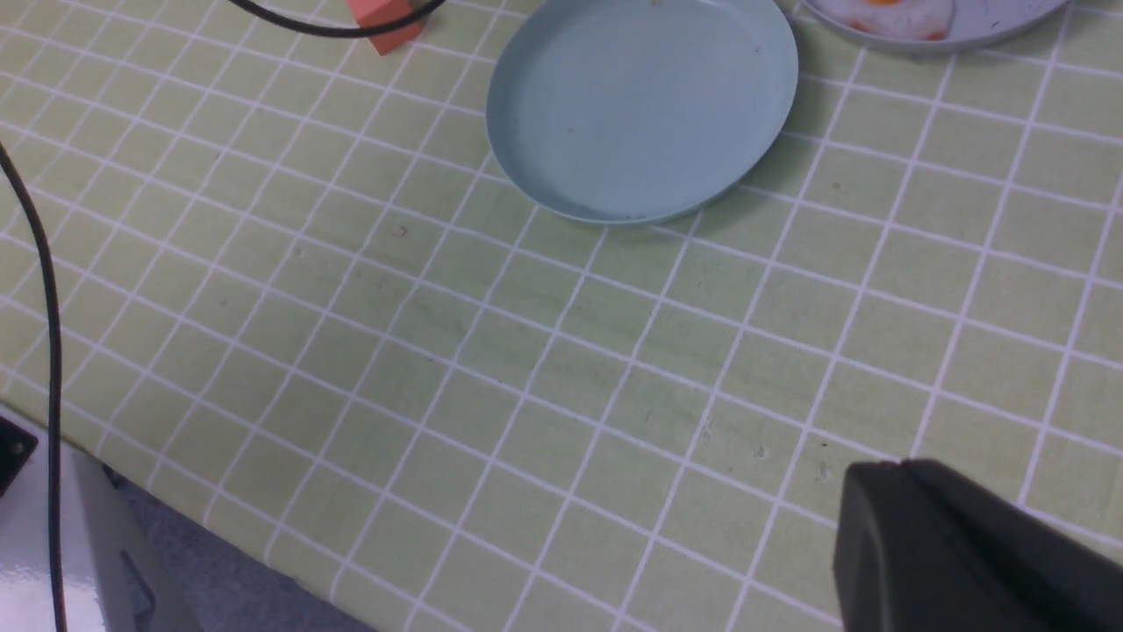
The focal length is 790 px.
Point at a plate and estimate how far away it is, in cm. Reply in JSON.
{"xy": [641, 93], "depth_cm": 48.8}
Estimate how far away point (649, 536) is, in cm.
38.9
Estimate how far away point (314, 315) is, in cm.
49.0
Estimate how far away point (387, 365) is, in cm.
46.3
